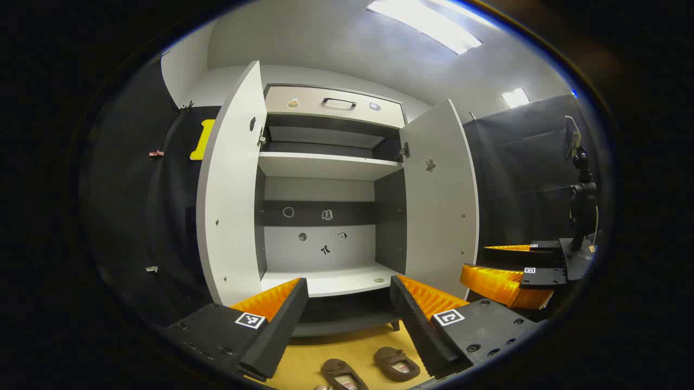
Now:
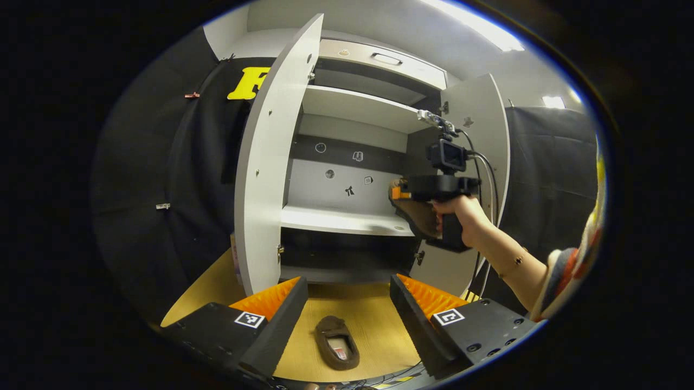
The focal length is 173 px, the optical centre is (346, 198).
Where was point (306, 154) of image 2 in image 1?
[275, 221]
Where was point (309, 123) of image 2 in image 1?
[273, 187]
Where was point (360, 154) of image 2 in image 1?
[329, 212]
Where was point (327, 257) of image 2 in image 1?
[317, 316]
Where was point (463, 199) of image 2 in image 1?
moved
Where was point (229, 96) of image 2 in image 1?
[191, 156]
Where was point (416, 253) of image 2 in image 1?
hidden
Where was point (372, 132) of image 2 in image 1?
[336, 186]
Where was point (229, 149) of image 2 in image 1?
hidden
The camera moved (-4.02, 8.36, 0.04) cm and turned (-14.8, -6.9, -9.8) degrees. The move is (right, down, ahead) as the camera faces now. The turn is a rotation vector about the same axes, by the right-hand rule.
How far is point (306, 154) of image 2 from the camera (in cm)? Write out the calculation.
Same point in image 1: (275, 221)
Lens distortion: too large to triangulate
Depth by eye ~ 68.4 cm
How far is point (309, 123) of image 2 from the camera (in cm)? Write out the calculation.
Same point in image 1: (273, 187)
Lens distortion: too large to triangulate
Depth by eye ~ 65.7 cm
